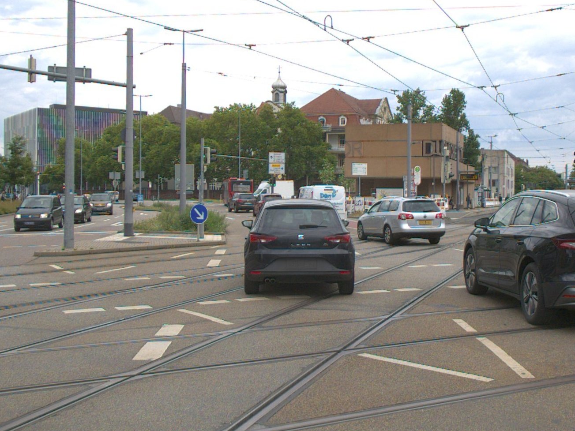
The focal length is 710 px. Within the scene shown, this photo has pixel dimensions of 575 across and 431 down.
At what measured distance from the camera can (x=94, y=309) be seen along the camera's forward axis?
31.5 ft

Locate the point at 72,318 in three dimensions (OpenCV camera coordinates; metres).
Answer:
(-2.64, 1.20, 8.92)

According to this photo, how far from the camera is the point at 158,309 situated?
31.4 ft

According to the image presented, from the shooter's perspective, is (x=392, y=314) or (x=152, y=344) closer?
(x=152, y=344)

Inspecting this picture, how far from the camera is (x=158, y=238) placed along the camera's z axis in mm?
24917

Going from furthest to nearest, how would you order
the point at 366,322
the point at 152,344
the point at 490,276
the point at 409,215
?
the point at 409,215 > the point at 490,276 > the point at 366,322 > the point at 152,344

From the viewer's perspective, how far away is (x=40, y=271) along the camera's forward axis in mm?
14513

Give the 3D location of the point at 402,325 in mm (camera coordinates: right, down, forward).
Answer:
(1363, 1248, 8445)

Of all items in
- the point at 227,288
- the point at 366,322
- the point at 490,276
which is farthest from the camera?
the point at 227,288

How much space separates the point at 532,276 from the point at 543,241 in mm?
739

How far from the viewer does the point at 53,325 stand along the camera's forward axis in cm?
849

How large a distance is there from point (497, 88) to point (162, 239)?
13780 mm

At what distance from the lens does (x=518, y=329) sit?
27.2ft

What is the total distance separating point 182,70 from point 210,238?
10.6 meters

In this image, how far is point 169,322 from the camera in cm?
870

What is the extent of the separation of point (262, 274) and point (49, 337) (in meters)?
3.32

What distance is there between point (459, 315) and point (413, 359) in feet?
8.86

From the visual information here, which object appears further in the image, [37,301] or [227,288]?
[227,288]

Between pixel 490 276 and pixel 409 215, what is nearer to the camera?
pixel 490 276

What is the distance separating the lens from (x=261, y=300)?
10.4m

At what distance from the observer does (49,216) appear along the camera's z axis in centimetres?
3178

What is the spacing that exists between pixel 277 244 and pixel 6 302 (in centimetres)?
386

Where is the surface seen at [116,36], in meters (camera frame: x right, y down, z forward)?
(-6.22, -6.23, 26.22)
